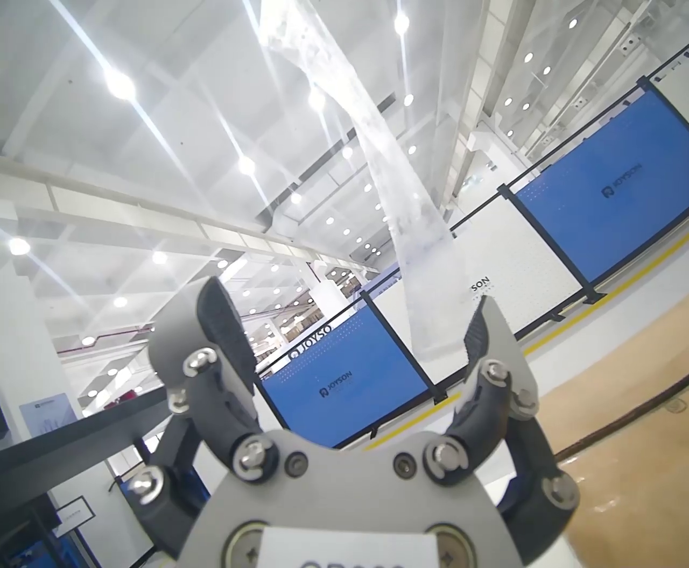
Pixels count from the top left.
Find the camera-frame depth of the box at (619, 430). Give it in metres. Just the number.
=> 0.131
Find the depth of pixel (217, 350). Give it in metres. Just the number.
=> 0.082
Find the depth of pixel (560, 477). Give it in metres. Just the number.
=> 0.061
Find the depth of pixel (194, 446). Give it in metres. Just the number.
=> 0.075
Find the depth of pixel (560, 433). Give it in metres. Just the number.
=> 0.169
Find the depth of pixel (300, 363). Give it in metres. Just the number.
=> 2.474
